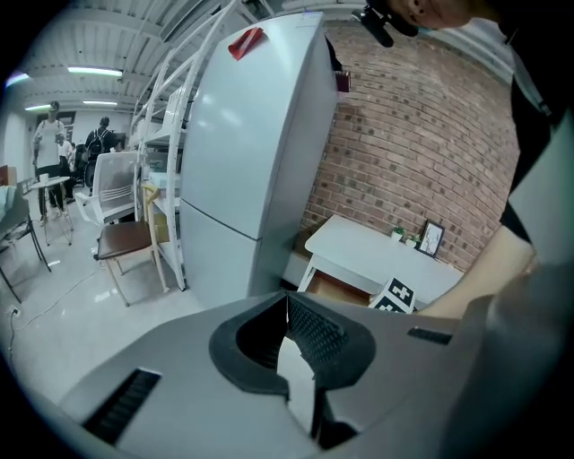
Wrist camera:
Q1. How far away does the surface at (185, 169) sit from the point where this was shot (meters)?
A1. around 0.508 meters

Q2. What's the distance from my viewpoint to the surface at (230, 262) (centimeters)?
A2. around 49.7 centimeters

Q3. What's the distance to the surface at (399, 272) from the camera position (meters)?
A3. around 0.337 meters

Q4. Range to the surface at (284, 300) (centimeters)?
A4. around 9.7 centimeters

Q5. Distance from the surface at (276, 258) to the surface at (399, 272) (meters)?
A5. around 0.552 meters

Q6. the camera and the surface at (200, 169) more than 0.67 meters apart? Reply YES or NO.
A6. NO

